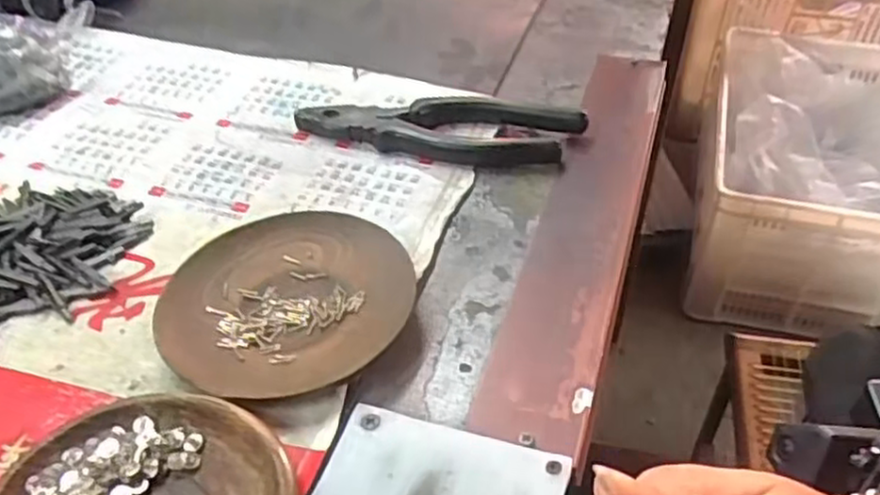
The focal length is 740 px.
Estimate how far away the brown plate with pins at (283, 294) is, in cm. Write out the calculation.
Edge pixels: (154, 306), (414, 306)
Real size across the view ≈ 12.3 cm
Size in the image = 414 − 154 = 260 px
Distance from the camera = focal length × real size ÷ size in the image = 740 × 12.3 ÷ 260 = 35.0 cm
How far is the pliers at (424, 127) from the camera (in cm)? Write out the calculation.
Edge pixels: (294, 113), (563, 150)
Real size across the view ≈ 16.2 cm
Size in the image = √((563 − 294)² + (150 − 113)²) = 272 px
Distance from the camera = focal length × real size ÷ size in the image = 740 × 16.2 ÷ 272 = 44.1 cm
